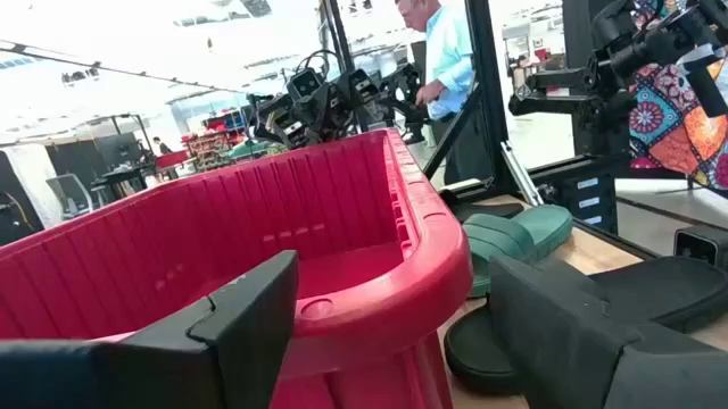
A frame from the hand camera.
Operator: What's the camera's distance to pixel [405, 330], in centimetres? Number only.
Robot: 10.6
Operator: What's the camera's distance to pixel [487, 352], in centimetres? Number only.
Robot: 32.7
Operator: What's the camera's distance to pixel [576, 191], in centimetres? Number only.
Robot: 81.1
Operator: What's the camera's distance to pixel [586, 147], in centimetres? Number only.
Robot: 82.0
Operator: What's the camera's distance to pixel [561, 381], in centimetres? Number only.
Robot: 7.3
